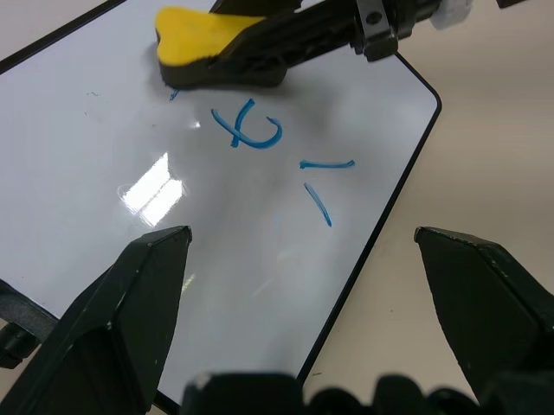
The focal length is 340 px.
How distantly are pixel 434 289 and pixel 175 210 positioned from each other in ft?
0.371

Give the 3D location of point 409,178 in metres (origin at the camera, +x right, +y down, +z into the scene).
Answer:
(0.088, -0.020, 0.228)

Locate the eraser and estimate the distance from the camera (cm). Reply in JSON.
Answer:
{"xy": [206, 46], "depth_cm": 15.7}

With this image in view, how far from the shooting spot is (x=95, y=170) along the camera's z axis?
149 millimetres

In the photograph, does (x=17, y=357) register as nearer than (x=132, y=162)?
Yes

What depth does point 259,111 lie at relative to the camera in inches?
7.63

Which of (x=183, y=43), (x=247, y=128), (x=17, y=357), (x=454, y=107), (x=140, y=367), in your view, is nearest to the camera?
(x=140, y=367)

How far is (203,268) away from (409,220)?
0.129m

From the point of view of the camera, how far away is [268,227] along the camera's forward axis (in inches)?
6.91

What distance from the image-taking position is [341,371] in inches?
6.50

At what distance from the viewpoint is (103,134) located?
155 millimetres

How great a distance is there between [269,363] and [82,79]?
0.520 feet

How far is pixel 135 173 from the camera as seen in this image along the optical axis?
0.512ft

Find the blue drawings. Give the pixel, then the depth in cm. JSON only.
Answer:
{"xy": [262, 145], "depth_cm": 18.9}

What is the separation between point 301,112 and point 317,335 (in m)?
0.127

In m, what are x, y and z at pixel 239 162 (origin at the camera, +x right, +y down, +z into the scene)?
(-0.020, -0.024, 0.180)

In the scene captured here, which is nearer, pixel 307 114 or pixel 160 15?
pixel 160 15

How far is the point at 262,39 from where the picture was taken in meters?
0.145

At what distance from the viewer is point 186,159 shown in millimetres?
168
